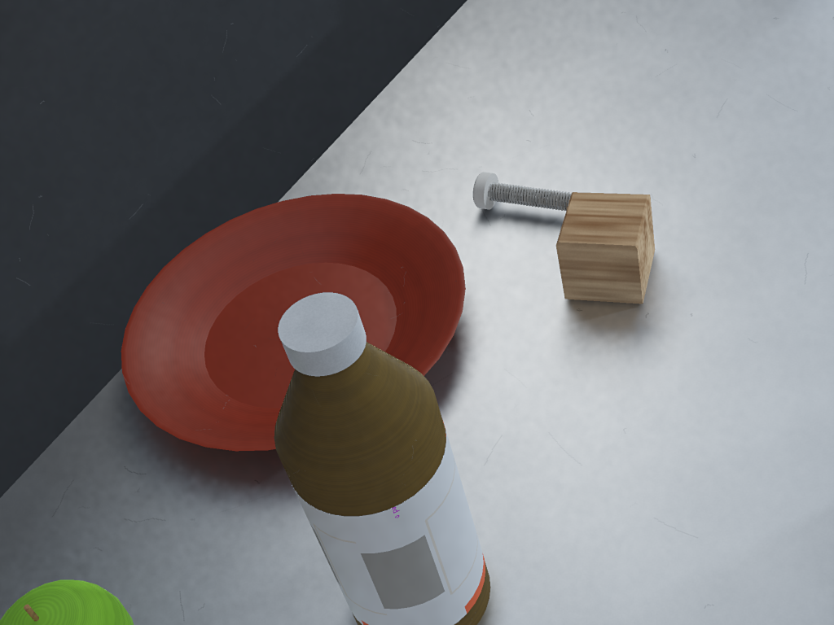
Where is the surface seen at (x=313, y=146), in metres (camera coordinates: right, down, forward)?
(-0.097, -0.156, 1.105)

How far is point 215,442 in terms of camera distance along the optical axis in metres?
0.621

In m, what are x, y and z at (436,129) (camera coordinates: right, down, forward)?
(0.014, -0.126, 0.812)

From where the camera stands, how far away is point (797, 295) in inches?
25.14

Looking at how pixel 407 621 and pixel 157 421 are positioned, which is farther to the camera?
pixel 157 421

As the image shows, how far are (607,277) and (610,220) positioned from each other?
1.23 inches

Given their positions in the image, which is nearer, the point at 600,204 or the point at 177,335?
the point at 600,204

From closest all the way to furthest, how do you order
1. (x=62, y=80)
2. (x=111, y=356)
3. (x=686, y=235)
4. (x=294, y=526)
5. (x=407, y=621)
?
(x=407, y=621) < (x=294, y=526) < (x=686, y=235) < (x=62, y=80) < (x=111, y=356)

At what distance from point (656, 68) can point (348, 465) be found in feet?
1.546

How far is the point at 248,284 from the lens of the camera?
0.732 meters

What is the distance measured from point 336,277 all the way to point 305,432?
28.4cm

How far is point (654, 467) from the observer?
57.9 cm

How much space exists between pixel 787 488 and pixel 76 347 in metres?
0.575

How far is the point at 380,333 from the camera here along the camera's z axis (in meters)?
0.678

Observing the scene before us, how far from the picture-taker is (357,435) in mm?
438

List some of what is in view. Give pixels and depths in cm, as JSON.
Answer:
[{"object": "cube", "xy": [606, 246], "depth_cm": 63.3}, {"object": "plate", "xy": [243, 289], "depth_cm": 73.0}]

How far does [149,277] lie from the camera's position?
96.8 centimetres

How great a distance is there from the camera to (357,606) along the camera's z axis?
51.9cm
